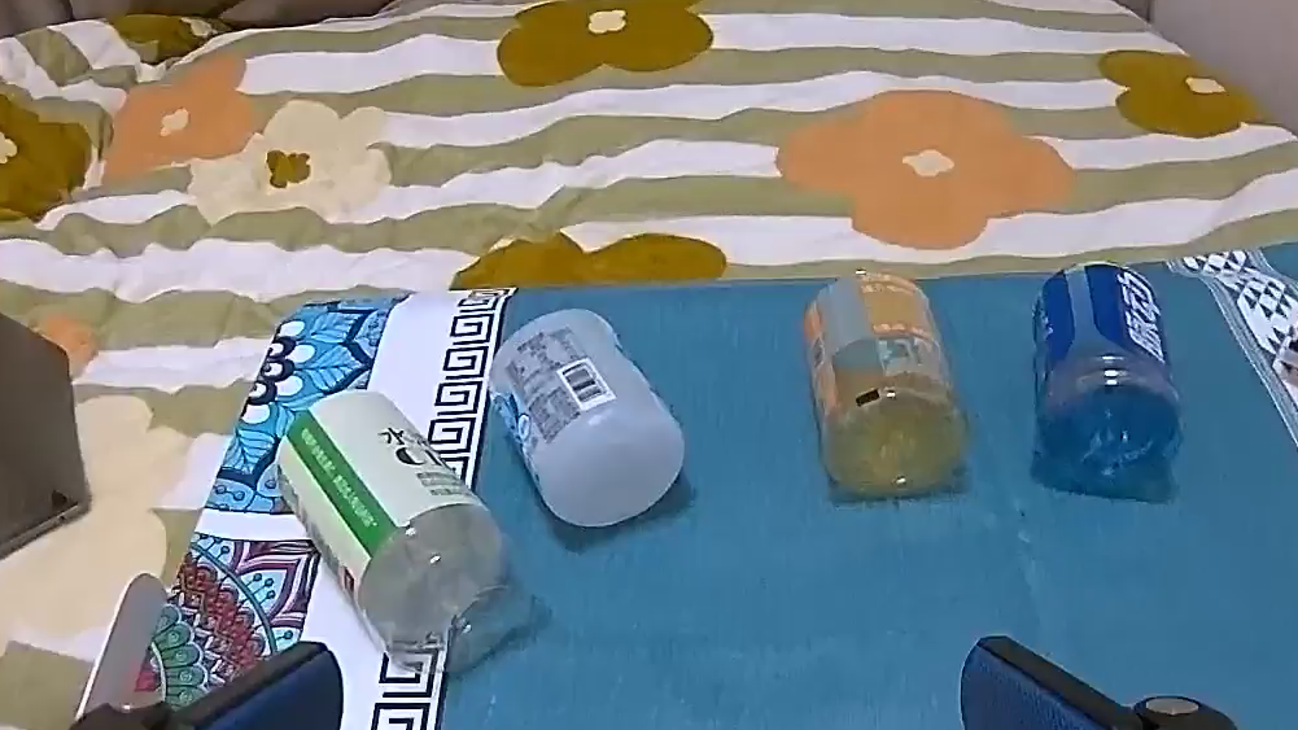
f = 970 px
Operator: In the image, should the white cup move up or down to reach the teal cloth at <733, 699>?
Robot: down
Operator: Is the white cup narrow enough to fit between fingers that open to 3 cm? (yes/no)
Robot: no
